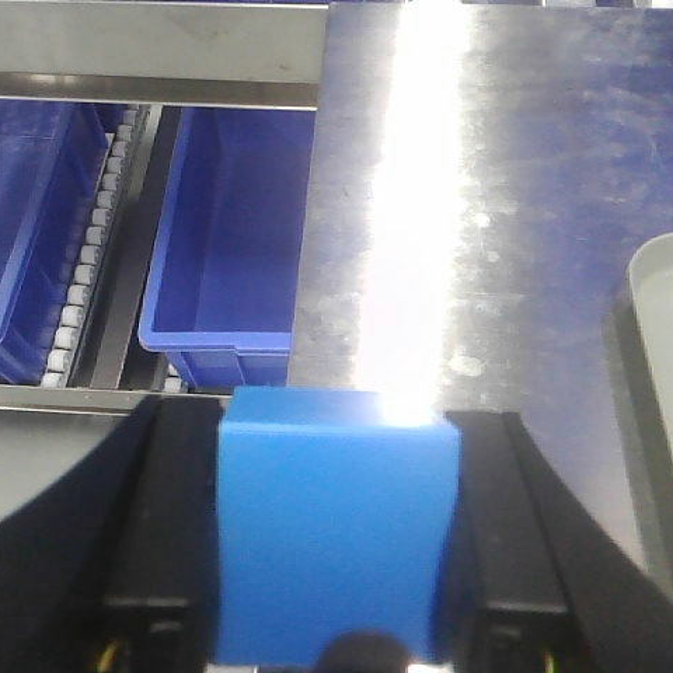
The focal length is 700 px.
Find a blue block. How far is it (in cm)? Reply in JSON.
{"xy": [337, 494], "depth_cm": 9.3}
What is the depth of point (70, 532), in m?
0.078
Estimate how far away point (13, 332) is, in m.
0.833
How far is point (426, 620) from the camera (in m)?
0.098
